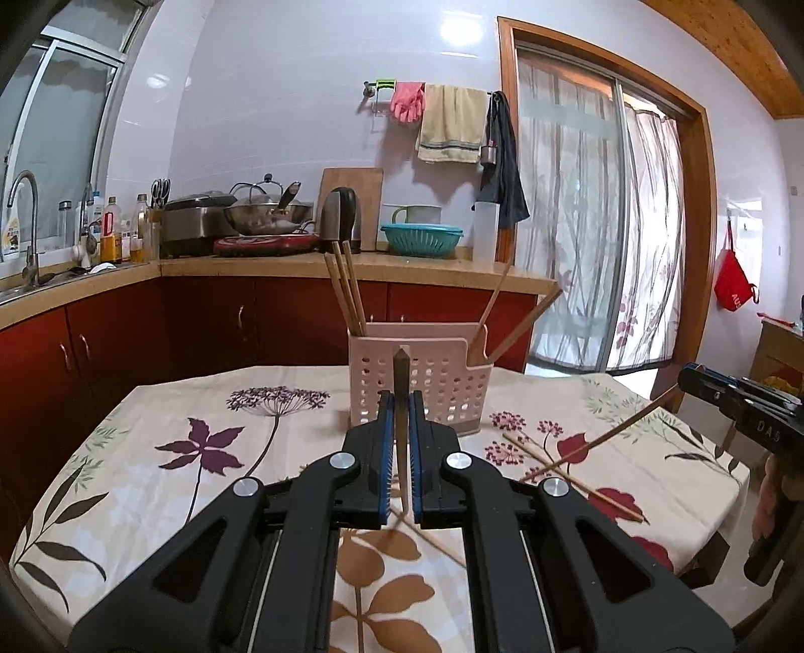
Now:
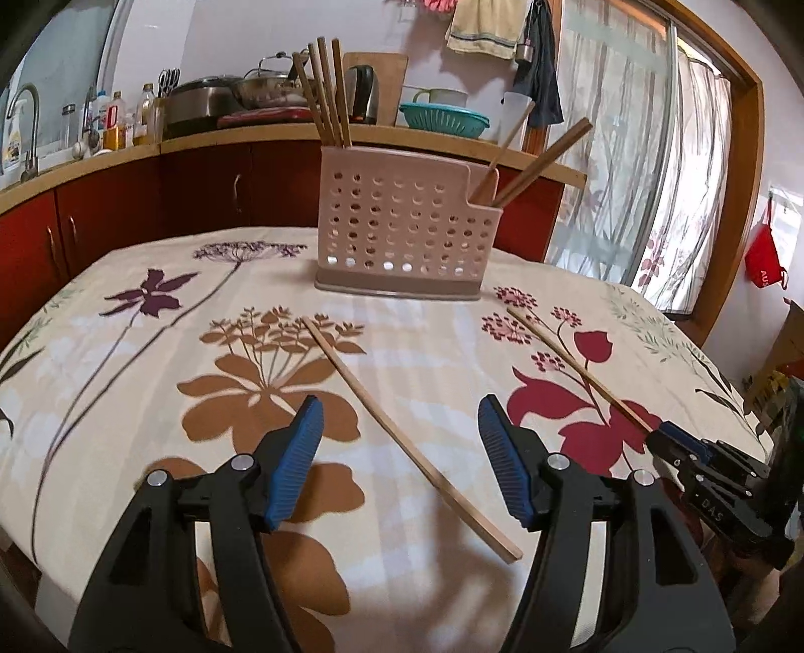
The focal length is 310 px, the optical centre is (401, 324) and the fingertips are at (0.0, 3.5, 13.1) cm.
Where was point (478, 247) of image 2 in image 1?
[476, 396]
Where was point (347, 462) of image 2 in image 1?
[418, 572]
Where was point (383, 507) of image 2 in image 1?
[446, 593]
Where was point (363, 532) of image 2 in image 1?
[438, 609]
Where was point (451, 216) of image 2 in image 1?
[455, 379]
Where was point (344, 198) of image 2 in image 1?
[372, 376]
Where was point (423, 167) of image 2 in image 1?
[431, 346]
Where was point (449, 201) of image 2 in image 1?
[453, 368]
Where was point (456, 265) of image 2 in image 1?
[460, 412]
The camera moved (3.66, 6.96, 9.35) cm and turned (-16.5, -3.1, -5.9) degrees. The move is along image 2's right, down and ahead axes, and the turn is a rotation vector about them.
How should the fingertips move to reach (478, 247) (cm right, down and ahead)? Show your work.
Same point in image 1: (476, 396)
Lens distortion: too large to triangulate
Estimated depth ≈ 31.0 cm
Right of the camera ≈ 8.0 cm
Down from the camera ≈ -8.0 cm
From the fingertips = (right, down, depth) − fingertips = (8.0, -8.0, 31.0) − (0.0, 3.5, 13.1) = (8.0, -11.5, 17.9) cm
Would closing now pinch that exact spot? no
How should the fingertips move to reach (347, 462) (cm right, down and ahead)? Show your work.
Same point in image 1: (418, 572)
Lens distortion: noticeable, but triangulation still works here
Corrected for the turn = (418, 572) rotated by (16.5, 3.1, 5.9) degrees = (413, 452)
Parallax in x = 413 − 347 = 66 px
Pixels from centre = 413 − 401 = 12 px
Depth = (focal length × move right − pixels from centre × move ahead) / parallax = (310 × 3.66 − 12 × 9.35) / 66 = (1134.6 − 112.2) / 66 = 1022.4 / 66 = 15.5 cm
Right of the camera ≈ -2.9 cm
Down from the camera ≈ 7.5 cm
From the fingertips = (right, down, depth) − fingertips = (-2.9, 7.5, 15.5) − (0.0, 3.5, 13.1) = (-2.9, 4.0, 2.4) cm
Would closing now pinch that exact spot? no
